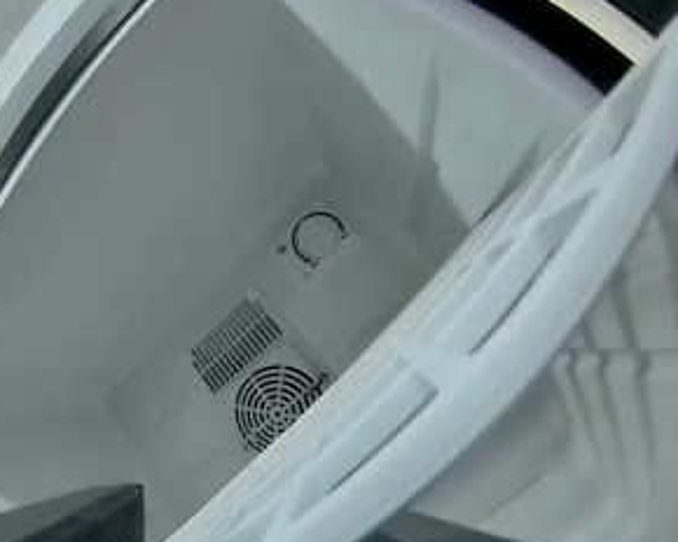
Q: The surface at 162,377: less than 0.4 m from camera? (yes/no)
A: Yes
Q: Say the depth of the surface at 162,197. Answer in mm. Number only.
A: 193
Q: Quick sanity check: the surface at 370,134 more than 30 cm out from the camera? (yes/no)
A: No
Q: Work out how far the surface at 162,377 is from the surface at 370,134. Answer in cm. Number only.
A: 27.6
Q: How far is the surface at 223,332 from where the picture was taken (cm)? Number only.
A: 29.9
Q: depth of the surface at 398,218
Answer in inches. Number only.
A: 10.6
